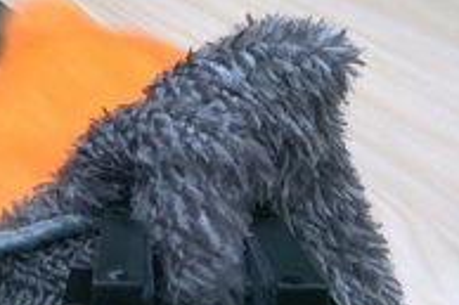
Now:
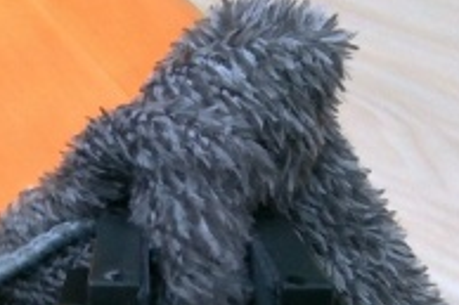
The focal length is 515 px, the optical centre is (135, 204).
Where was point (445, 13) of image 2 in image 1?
[445, 111]
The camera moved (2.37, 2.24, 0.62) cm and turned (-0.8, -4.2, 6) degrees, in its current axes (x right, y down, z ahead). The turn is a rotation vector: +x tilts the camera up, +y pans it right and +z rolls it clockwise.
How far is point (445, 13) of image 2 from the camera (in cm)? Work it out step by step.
In image 1: (445, 111)
Lens distortion: small
Corrected for the turn = (445, 111) rotated by (0.8, 4.2, -6) degrees = (487, 63)
Parallax in y = 63 − 13 = 50 px
Pixels from centre = 63 − 204 = -141 px
Depth = (focal length × move down − pixels from centre × move ahead) ÷ parallax = (515 × 2.24 − (-141) × 0.62) ÷ 50 = (1153.6 − (-87.42)) ÷ 50 = 1241.02 ÷ 50 = 24.8 cm
